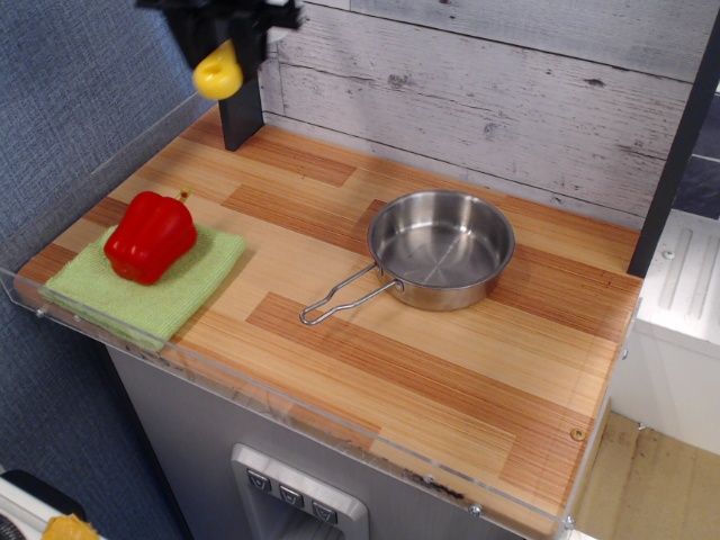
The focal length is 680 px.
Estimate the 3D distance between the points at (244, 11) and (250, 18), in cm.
0.5
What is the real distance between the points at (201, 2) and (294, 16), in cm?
5.5
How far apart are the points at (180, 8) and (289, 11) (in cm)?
6.3
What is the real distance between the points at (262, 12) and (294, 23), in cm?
1.9
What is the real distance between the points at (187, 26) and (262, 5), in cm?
4.7
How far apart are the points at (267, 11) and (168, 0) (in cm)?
5.7
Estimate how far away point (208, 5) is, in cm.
38.9
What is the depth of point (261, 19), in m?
0.387
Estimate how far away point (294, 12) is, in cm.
38.2
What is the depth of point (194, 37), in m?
0.408
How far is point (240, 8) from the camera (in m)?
0.379
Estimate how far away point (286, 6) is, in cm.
37.7
